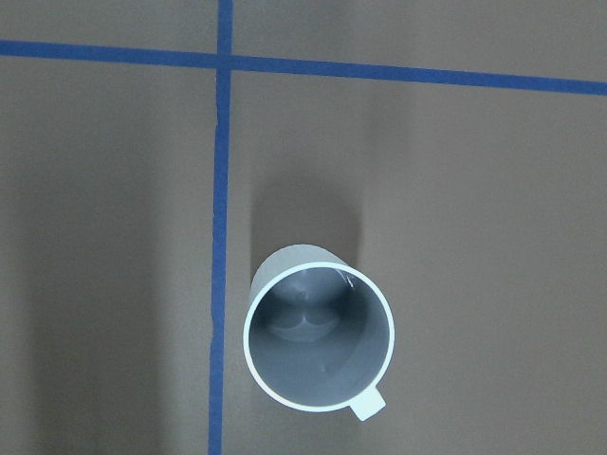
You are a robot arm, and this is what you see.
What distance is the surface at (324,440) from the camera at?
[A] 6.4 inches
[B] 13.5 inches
[B]
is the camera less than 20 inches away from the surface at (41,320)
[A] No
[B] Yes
[B]
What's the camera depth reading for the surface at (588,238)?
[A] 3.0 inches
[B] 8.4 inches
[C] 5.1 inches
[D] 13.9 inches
[D]
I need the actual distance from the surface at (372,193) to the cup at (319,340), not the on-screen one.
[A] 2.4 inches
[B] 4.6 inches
[B]
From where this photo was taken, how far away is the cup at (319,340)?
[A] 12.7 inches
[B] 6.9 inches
[A]
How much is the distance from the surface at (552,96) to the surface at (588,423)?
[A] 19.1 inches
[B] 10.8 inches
[B]
